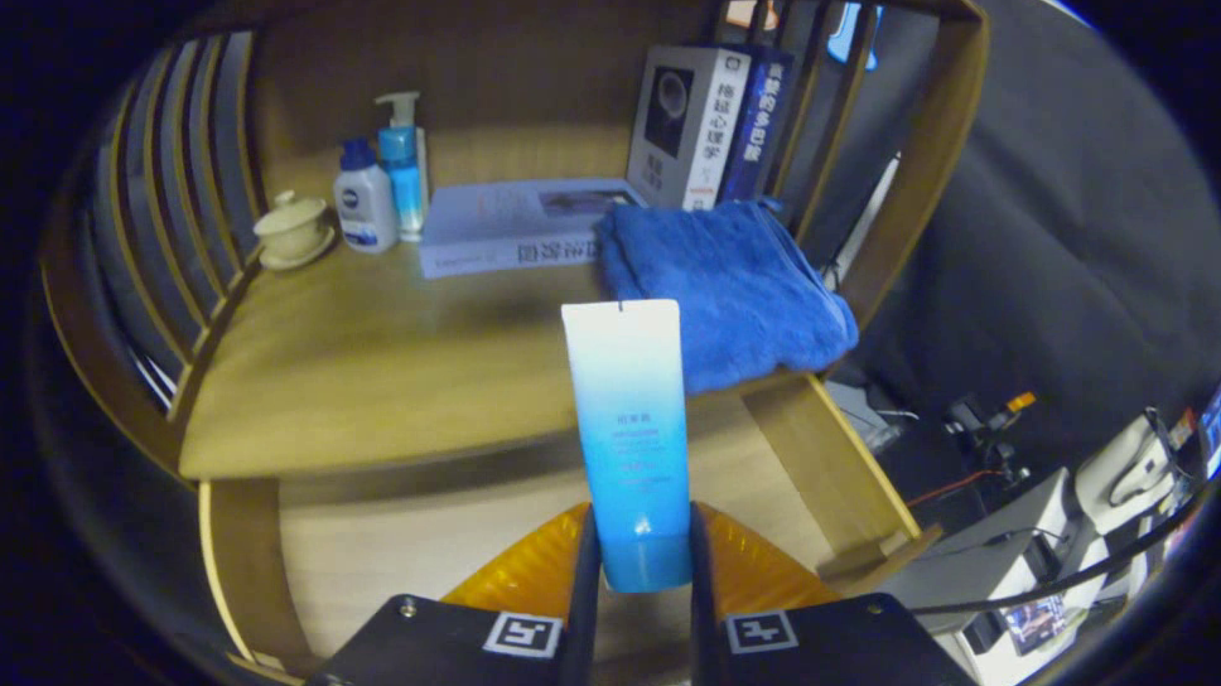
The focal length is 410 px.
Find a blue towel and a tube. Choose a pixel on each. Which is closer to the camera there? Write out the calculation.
Blue towel: at (714, 260), depth ≈ 29.5 cm
Tube: at (623, 344), depth ≈ 12.1 cm
Comparison: 12.1 < 29.5
Closer to the camera: tube
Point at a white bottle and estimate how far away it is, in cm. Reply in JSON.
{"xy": [366, 206], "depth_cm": 28.7}
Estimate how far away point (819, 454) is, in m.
0.327
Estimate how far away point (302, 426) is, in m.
0.191
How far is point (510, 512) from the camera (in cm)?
29.7
